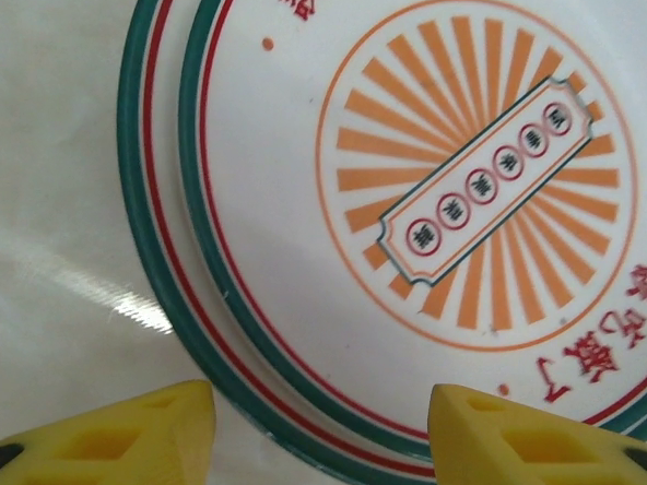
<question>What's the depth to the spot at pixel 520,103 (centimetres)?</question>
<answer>14.0 centimetres</answer>
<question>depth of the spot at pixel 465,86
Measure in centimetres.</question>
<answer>13.6 centimetres</answer>
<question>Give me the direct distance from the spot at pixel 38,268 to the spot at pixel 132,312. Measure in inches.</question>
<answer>1.1 inches</answer>
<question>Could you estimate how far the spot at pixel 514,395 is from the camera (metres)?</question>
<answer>0.130 metres</answer>
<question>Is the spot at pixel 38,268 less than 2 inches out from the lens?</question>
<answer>No</answer>
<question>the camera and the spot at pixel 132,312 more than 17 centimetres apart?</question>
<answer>No</answer>
